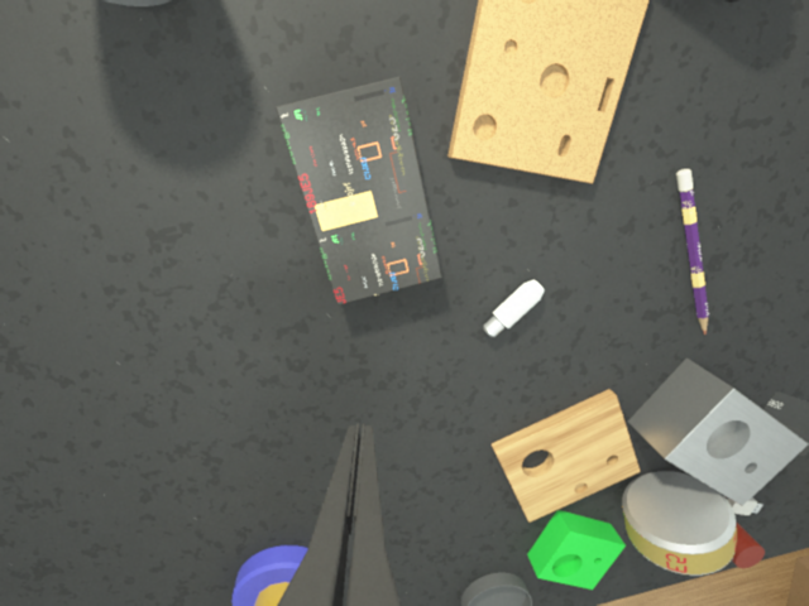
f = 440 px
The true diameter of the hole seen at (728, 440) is 3.8 centimeters.
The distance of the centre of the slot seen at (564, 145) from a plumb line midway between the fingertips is 16.2 centimeters.
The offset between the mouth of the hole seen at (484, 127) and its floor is 0.6 centimeters.
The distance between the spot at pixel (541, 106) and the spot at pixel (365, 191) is 12.6 centimeters.
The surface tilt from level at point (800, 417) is 0°.
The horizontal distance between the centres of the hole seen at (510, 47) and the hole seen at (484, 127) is 4.7 centimeters.
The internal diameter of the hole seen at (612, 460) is 1.2 centimeters.
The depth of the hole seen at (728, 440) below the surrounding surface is 1.3 centimeters.
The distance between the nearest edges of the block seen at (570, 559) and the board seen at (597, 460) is 1.4 centimeters.
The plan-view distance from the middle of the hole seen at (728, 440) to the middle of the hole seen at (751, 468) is 4.4 centimeters.
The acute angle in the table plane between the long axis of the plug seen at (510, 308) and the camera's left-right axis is 45°.
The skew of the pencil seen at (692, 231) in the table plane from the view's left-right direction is 68°.
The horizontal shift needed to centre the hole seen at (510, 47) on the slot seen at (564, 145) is 7.1 centimeters.
